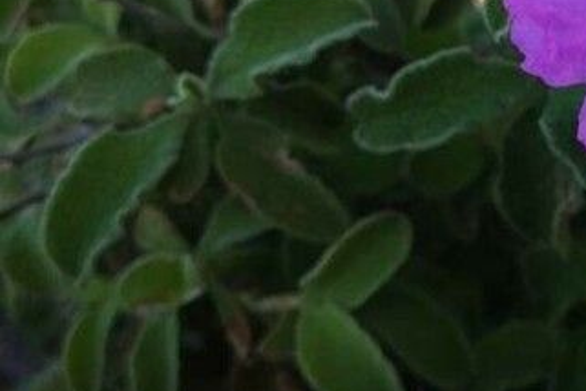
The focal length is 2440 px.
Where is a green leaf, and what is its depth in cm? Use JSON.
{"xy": [437, 101], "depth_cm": 33.3}
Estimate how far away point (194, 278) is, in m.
0.363
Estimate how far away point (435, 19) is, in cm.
38.4
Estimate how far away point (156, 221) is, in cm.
37.8
